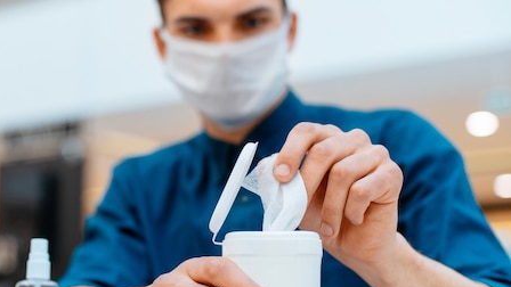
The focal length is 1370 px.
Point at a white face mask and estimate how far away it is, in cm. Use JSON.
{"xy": [229, 75], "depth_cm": 168.4}
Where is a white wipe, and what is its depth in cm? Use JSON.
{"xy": [277, 196], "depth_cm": 104.0}
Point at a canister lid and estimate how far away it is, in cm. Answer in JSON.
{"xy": [232, 189], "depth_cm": 103.1}
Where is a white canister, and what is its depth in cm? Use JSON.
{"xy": [277, 275], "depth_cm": 99.0}
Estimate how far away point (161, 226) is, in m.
1.681
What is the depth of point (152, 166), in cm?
175.0
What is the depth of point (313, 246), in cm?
99.6
